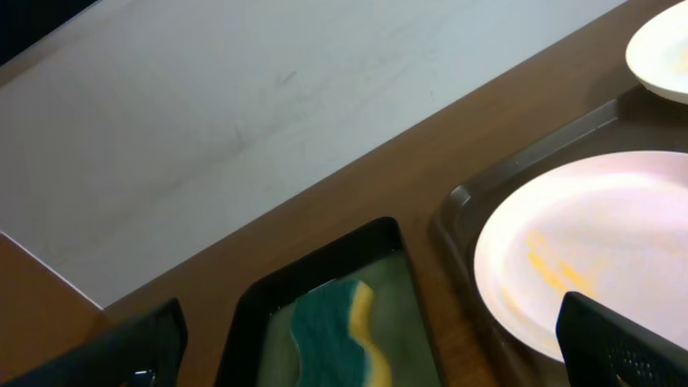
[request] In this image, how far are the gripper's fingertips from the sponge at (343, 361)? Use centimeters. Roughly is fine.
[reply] approx. 20 cm
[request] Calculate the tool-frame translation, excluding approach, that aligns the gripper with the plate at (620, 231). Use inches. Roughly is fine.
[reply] right by 7 in and down by 3 in
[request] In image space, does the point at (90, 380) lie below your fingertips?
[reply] yes
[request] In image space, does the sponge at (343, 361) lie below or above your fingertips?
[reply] below
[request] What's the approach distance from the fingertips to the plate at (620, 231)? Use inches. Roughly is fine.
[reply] approx. 6 in
